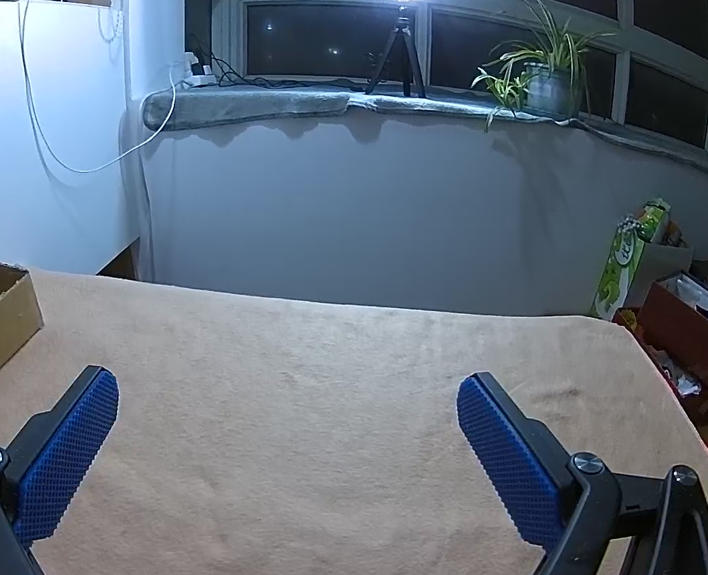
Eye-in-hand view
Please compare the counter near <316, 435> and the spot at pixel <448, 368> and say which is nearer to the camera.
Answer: the counter near <316, 435>
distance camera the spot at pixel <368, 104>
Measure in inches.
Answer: roughly 28.3 inches
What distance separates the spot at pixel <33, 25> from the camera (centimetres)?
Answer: roughly 38.3 centimetres
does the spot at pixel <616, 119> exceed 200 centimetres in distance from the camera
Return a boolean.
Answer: false
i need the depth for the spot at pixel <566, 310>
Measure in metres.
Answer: roughly 0.946 metres
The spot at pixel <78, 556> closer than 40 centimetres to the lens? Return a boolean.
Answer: true
